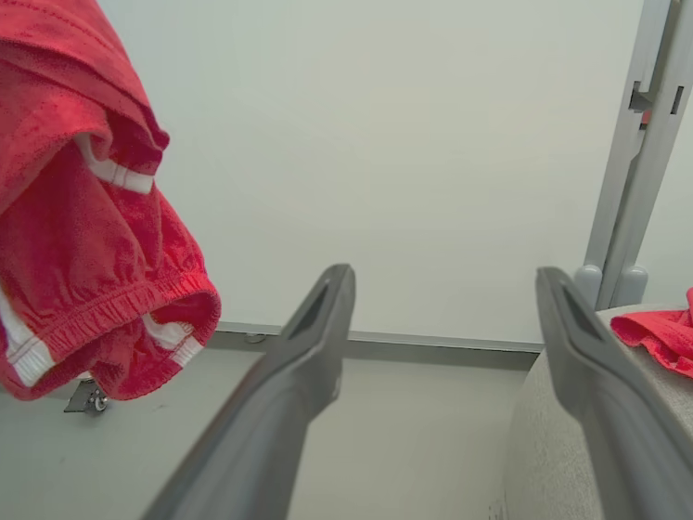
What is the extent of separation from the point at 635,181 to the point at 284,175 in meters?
0.495

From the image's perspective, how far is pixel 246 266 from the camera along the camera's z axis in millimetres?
763

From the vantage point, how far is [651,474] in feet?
0.183

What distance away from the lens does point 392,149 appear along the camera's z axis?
618 millimetres

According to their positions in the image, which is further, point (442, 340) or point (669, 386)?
point (442, 340)

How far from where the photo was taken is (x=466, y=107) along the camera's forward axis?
56.8cm

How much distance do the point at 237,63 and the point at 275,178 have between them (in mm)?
159

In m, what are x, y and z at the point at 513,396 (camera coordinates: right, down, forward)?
(0.277, 0.230, 0.733)

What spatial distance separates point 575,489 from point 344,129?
0.494m

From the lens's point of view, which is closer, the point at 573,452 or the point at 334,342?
the point at 334,342

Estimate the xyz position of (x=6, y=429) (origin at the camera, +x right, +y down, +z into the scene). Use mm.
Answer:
(-507, 255, 771)

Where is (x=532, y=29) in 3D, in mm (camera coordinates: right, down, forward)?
(221, -279, 506)

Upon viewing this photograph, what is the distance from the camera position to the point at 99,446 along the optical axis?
0.730 metres

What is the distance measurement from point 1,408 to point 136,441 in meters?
0.254

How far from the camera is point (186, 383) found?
0.821 m

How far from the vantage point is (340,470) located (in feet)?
2.143

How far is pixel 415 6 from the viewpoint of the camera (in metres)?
0.525

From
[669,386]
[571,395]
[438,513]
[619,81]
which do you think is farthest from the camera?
[438,513]

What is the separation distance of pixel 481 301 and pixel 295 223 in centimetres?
31.6

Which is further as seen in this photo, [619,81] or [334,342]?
[619,81]

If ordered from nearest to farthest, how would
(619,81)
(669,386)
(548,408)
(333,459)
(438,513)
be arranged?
(669,386), (548,408), (619,81), (438,513), (333,459)

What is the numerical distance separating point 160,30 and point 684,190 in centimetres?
72.7

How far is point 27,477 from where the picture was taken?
2.276 feet
